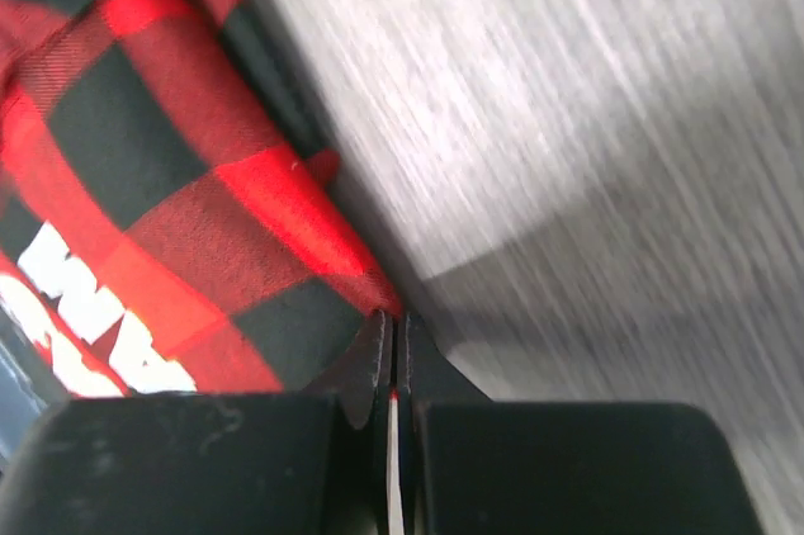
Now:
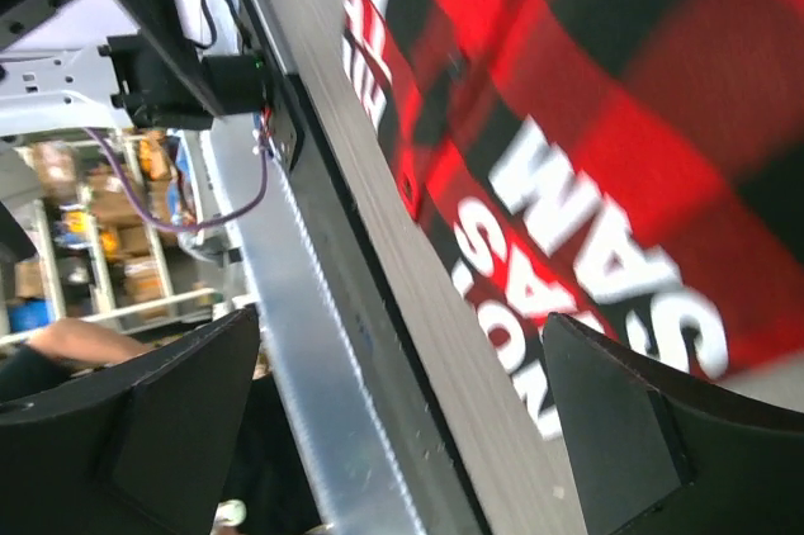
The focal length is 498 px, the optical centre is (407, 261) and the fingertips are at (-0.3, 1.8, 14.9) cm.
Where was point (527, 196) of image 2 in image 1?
[62, 289]
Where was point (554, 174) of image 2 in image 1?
[83, 278]
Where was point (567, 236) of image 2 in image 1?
[102, 331]
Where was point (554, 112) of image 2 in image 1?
[73, 231]
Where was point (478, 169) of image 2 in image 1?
[9, 251]
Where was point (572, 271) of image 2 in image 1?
[108, 360]
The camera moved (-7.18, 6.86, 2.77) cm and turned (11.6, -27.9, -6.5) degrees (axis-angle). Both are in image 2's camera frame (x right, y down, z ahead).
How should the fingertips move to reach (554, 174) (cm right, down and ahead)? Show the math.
Same point in image 1: (83, 278)
Lens distortion: small
Corrected for the turn = (83, 278) rotated by (-11.6, 27.9, 6.5) degrees = (354, 352)
Shift in x = 354 - 554 = -200 px
Pixels from centre = 354 - 407 = -53 px
Depth = (focal length · move right - pixels from centre · move ahead) / shift = (498 · (-7.18) - (-53) · 2.77) / (-200) = (-3575.64 - (-146.81)) / (-200) = -3428.83 / (-200) = 17.1 cm
Right of the camera = (x - centre x) · depth / focal length = (554 - 407) · 17.1 / 498 = 5.0 cm
Down from the camera = (y - centre y) · depth / focal length = (174 - 261) · 17.1 / 498 = -3.0 cm
From the fingertips = (right, down, depth) - fingertips = (5.0, -3.0, 17.1) - (-0.3, 1.8, 14.9) = (5.3, -4.8, 2.2) cm
Between the fingers? no
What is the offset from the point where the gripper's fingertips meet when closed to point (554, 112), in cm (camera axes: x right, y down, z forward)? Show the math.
Same point in image 1: (73, 231)
Lens distortion: small
Corrected for the turn = (73, 231) rotated by (-11.6, 27.9, 6.5) degrees = (354, 311)
Shift in x = 354 - 554 = -200 px
Pixels from centre = 354 - 407 = -53 px
Depth = (focal length · move right - pixels from centre · move ahead) / shift = (498 · (-7.18) - (-53) · 2.77) / (-200) = (-3575.64 - (-146.81)) / (-200) = -3428.83 / (-200) = 17.1 cm
Right of the camera = (x - centre x) · depth / focal length = (554 - 407) · 17.1 / 498 = 5.0 cm
Down from the camera = (y - centre y) · depth / focal length = (112 - 261) · 17.1 / 498 = -5.1 cm
From the fingertips = (right, down, depth) - fingertips = (5.0, -5.1, 17.1) - (-0.3, 1.8, 14.9) = (5.3, -6.9, 2.2) cm
Between the fingers? no
